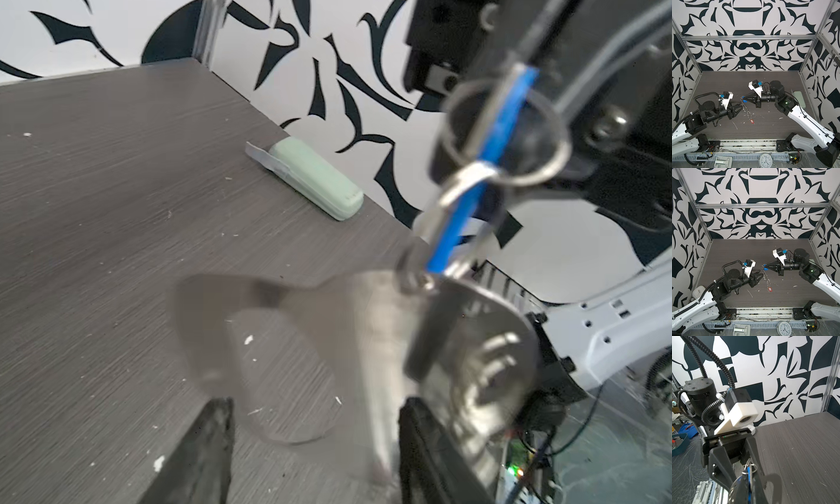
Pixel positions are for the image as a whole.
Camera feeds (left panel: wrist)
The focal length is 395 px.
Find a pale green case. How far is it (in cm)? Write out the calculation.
Pixel: (309, 178)
Edges: (271, 145), (358, 209)
Span in pixels = sqrt((358 - 271)^2 + (209 - 145)^2) = 108 px
Real span: about 17.7 cm
Distance from the camera = focal length * real span / span in pixels = 395 * 17.7 / 108 = 64.7 cm
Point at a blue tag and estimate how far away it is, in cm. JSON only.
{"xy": [487, 158], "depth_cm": 6.1}
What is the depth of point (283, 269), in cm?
53.0
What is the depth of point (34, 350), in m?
0.348
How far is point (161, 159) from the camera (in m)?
0.592
